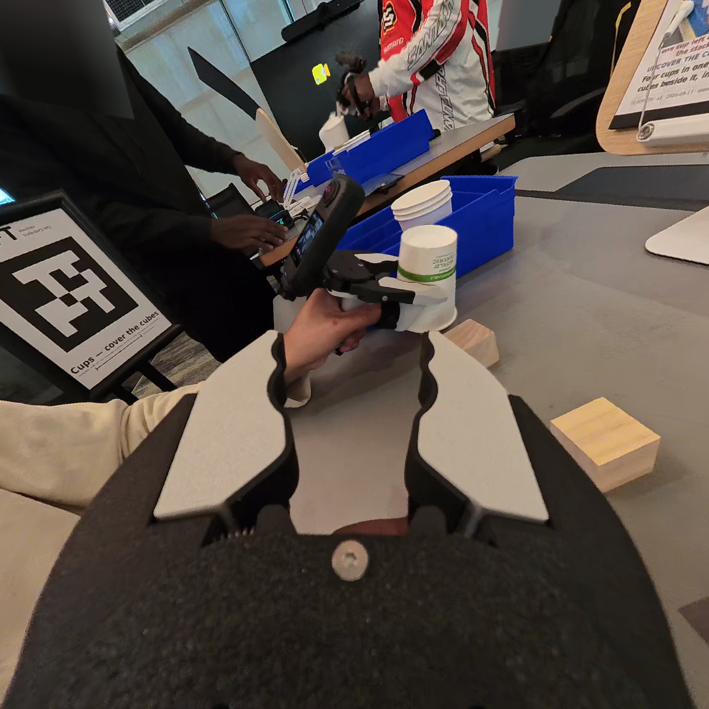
Checking: how far is the surface at (x=133, y=333) from my camera right now? Tell me briefly.
The range from the camera to the surface at (x=133, y=333) is 58.8 centimetres.
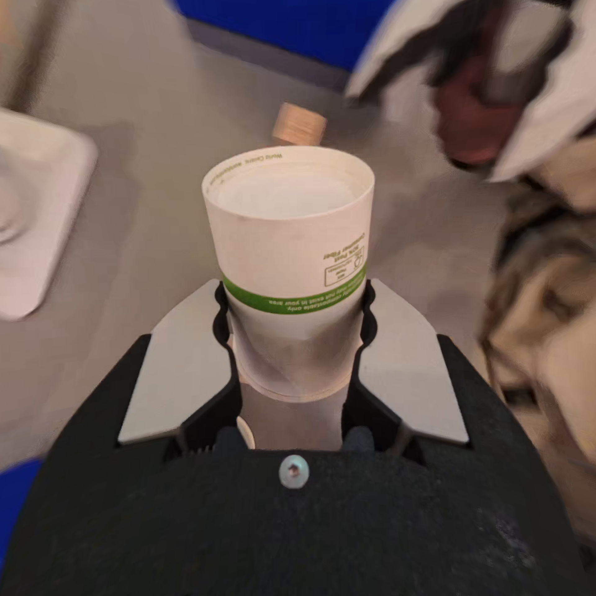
Checking: how far is the surface at (x=54, y=423) from my camera right now? Tell me briefly.
The range from the camera to the surface at (x=54, y=423) is 27.5 centimetres.
